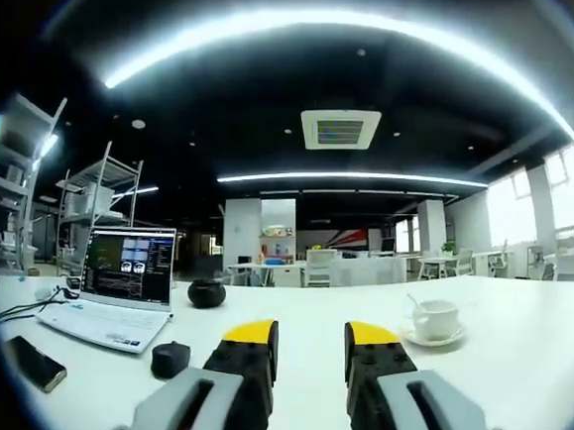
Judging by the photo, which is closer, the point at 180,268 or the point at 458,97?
the point at 458,97

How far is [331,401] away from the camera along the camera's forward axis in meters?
0.17

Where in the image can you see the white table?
(527, 351)

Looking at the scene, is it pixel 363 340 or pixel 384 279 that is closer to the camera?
pixel 363 340

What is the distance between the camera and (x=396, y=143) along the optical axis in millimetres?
2832

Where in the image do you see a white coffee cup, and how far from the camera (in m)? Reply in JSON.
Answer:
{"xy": [435, 320], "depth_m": 0.259}

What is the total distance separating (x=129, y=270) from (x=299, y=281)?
2786mm

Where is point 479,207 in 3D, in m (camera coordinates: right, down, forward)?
(5.257, -0.315, 3.963)

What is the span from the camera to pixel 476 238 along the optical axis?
3991 mm

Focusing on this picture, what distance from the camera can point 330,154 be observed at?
131.85 inches

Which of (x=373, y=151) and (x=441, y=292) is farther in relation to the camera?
(x=373, y=151)

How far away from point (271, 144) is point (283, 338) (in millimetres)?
3040

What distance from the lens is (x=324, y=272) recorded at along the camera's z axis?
2.99m

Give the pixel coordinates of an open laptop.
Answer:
(121, 287)

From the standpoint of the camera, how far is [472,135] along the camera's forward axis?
2.13 metres

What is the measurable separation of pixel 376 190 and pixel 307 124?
3.39 m

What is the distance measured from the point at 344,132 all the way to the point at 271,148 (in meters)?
1.23

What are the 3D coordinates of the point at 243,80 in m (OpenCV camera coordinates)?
(-0.491, -1.422, 1.859)

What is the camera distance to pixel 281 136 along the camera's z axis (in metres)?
2.90

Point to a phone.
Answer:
(36, 362)

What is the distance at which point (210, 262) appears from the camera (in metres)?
5.13
